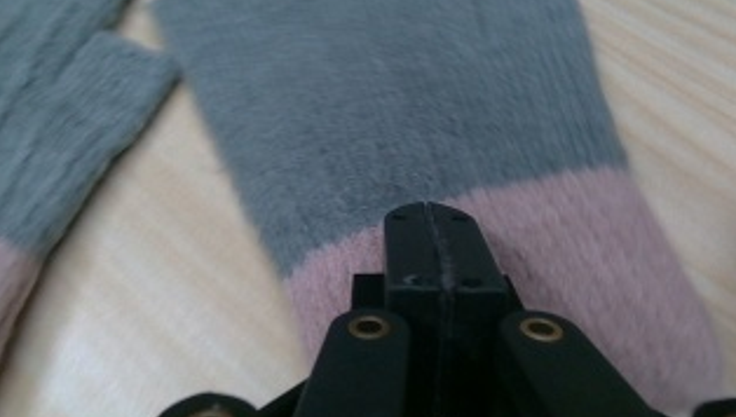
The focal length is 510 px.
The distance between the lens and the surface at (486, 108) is 5 in.
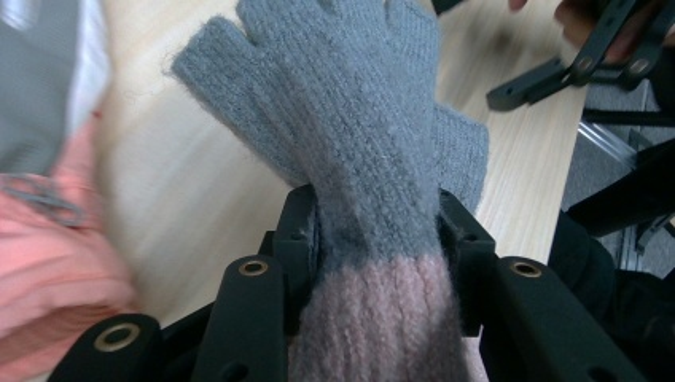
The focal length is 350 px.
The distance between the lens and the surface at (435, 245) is 3 in.
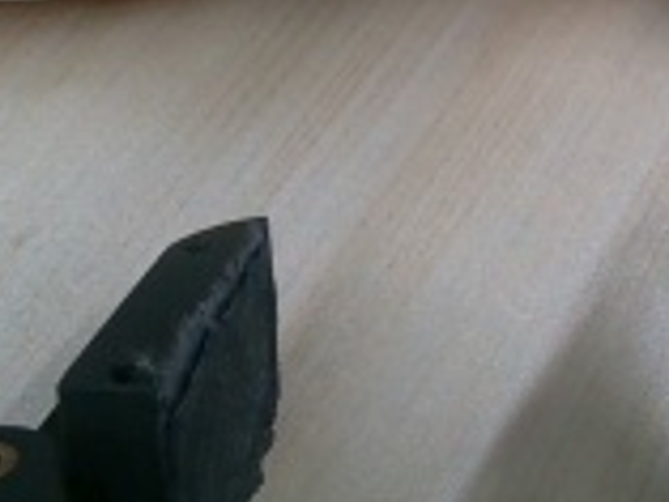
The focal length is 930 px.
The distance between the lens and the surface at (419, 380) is 5 in.
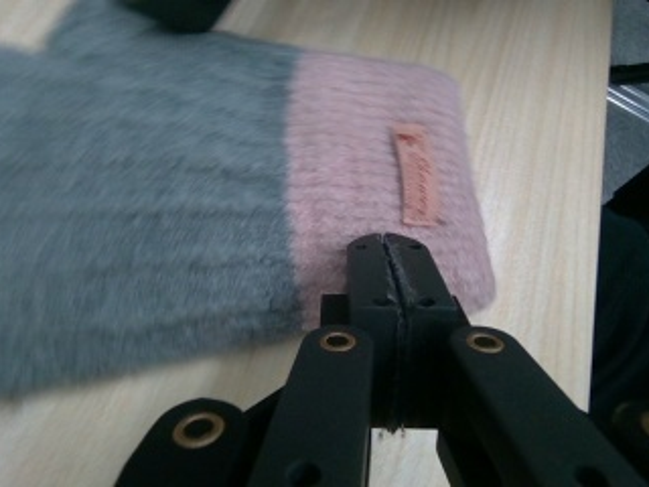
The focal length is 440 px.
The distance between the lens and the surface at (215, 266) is 5 in.
